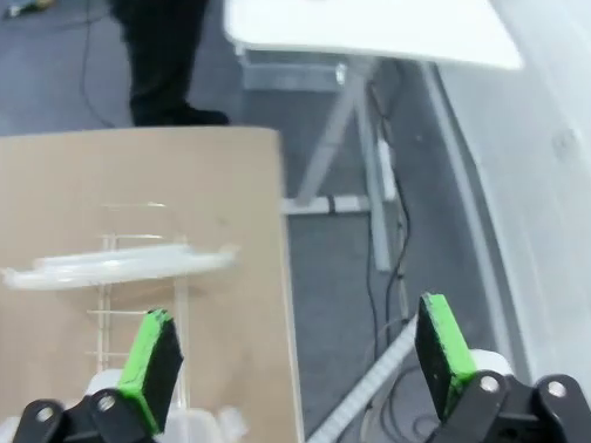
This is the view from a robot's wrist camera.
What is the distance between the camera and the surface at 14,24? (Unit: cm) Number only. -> 167.1
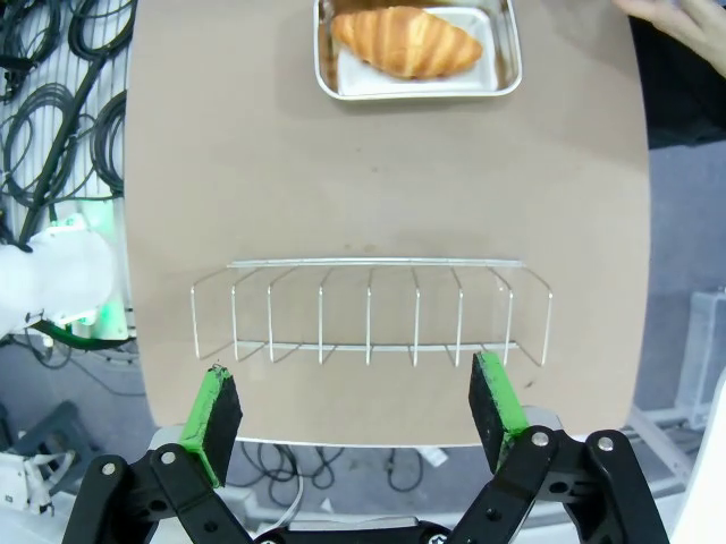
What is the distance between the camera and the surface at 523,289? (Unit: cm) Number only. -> 40.2
